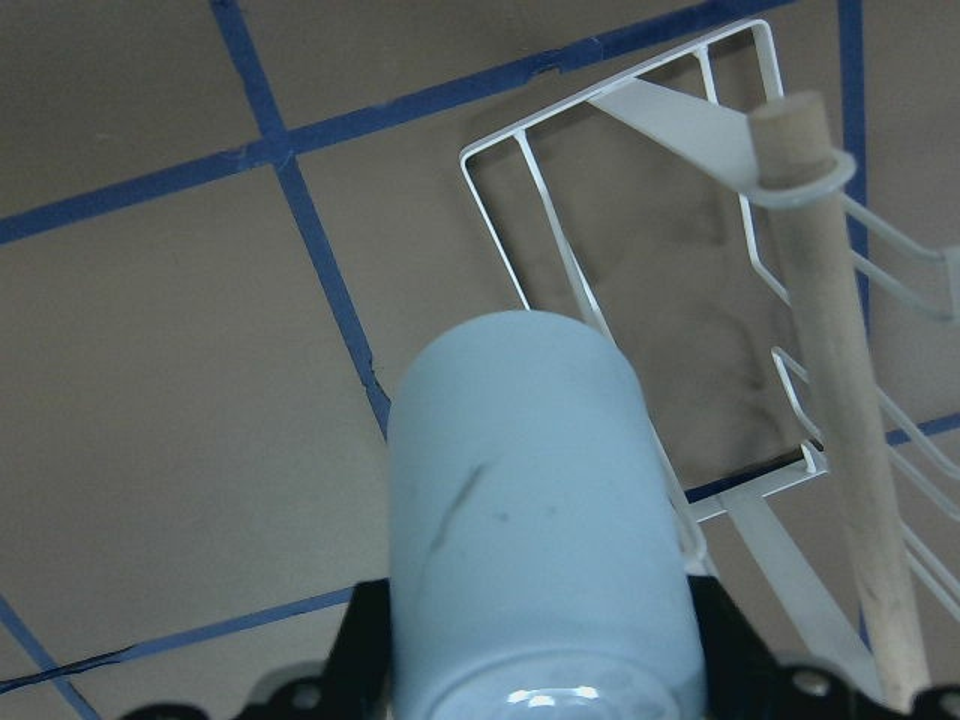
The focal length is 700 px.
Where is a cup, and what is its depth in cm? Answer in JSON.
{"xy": [531, 510], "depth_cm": 13.8}
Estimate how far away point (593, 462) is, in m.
0.147
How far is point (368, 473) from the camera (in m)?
0.362
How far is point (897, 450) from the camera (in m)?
0.381
